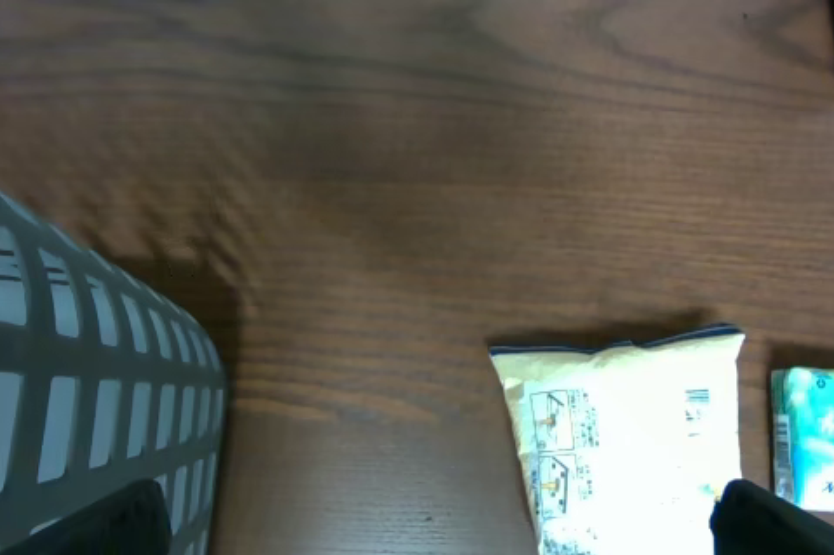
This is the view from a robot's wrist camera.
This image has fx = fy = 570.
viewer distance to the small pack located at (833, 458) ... 29.1 cm.
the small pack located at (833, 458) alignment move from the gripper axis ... 20.7 cm right, then 12.3 cm down.
